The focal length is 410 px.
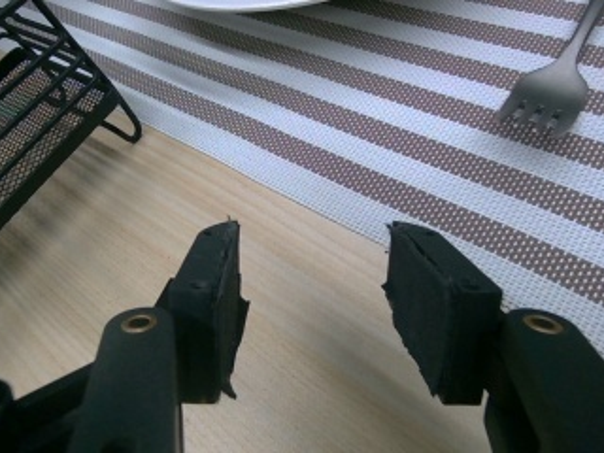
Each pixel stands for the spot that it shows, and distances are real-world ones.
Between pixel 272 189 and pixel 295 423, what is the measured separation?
0.280ft

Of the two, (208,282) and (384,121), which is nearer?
(208,282)

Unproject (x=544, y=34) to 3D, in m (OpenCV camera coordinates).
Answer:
(0.101, -0.080, 0.176)

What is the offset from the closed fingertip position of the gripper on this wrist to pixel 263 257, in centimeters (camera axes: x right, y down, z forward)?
(-1.7, 0.5, 3.8)

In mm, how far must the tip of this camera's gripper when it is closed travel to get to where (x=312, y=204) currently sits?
47

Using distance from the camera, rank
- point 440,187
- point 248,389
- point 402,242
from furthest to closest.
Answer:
point 440,187, point 248,389, point 402,242

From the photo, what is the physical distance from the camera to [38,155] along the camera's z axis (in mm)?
171

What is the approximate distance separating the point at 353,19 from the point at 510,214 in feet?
0.405

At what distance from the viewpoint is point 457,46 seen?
7.15 inches

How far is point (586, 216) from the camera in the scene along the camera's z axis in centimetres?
13.7

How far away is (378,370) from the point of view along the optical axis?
0.127m

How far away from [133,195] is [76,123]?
40mm

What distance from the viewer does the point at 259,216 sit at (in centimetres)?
16.0

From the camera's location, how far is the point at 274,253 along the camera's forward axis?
0.151 meters

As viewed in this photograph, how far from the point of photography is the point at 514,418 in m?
0.065

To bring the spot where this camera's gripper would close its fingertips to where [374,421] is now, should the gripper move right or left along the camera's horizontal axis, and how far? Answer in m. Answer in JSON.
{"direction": "right", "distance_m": 0.019}

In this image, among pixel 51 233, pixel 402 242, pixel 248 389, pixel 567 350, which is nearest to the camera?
pixel 567 350

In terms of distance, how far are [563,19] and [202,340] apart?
19.8cm

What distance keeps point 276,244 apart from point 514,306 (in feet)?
0.263

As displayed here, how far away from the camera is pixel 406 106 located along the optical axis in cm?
17.1

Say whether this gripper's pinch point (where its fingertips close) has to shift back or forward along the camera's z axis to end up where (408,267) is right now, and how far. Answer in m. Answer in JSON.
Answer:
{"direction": "back", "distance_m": 0.025}

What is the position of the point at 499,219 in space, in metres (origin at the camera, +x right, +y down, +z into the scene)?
(0.066, -0.002, 0.142)

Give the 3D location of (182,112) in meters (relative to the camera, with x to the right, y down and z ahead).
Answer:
(-0.058, -0.055, 0.195)

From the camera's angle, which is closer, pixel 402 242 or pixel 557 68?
pixel 402 242

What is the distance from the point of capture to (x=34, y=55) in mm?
196

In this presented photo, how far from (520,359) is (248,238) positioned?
0.109m

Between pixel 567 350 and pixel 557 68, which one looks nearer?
pixel 567 350
